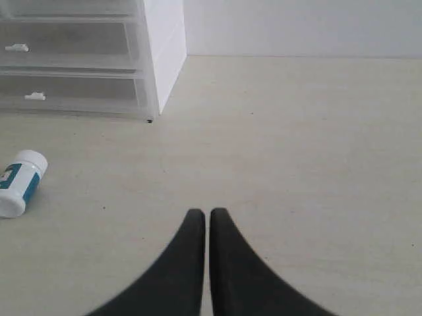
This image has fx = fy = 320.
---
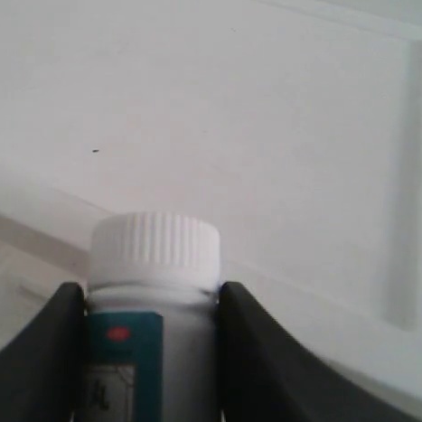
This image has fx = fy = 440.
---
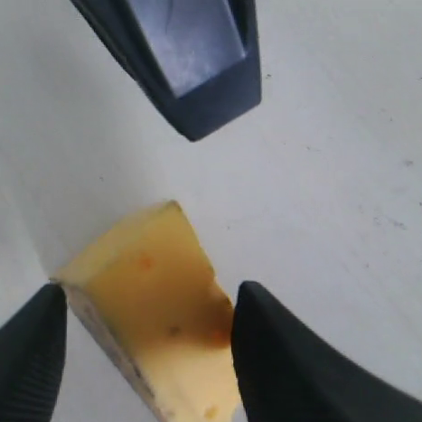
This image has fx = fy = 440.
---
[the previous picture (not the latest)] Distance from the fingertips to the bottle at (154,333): 2.5 cm.
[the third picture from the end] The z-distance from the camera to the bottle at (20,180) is 33.8 cm.
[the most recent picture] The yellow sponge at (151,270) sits 1.4 cm from the gripper's fingertips.
